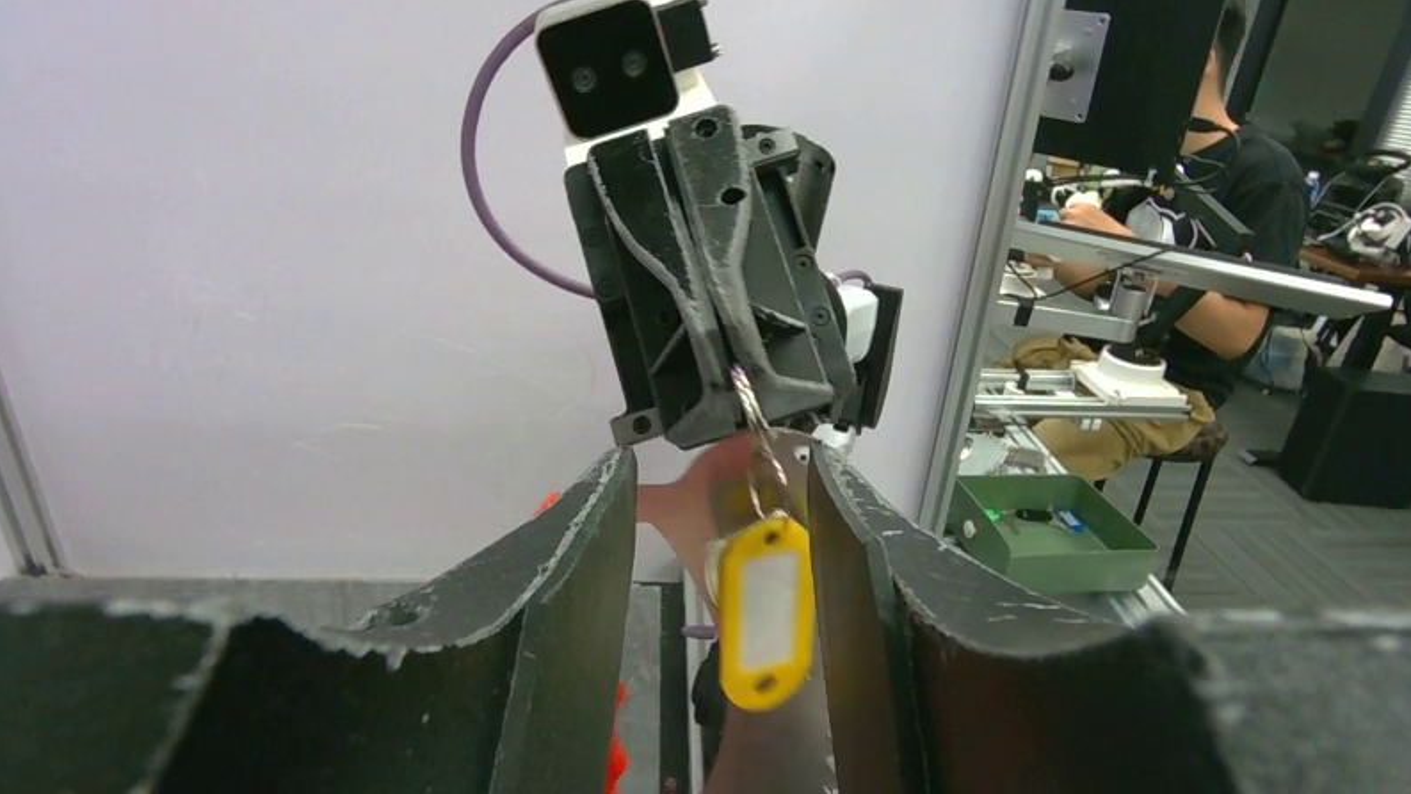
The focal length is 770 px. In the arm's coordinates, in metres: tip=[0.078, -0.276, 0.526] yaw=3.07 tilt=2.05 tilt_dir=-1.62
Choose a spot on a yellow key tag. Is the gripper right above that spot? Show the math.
Yellow key tag: at (764, 561)
Spot straight below the gripper: (715, 607)
Error right in the image ≈ 0.010 m
Error up in the image ≈ 0.006 m
Image right, in the arm's axes = (cos(yaw), sin(yaw)) = (cos(3.07), sin(3.07)) = (-0.997, 0.072)
Image up, in the arm's axes = (-sin(yaw), cos(yaw)) = (-0.072, -0.997)
Move = error right × image right + error up × image up = 0.010 × (-0.997, 0.072) + 0.006 × (-0.072, -0.997) = (-0.010, -0.005) m
Goal = tip + move = (0.078, -0.276) + (-0.010, -0.005) = (0.068, -0.281) m
Distance to move = √((-0.010)² + (-0.005)²) = 0.011 m
Lined up (within 0.02 m)? 0.011 < 0.02, so yes
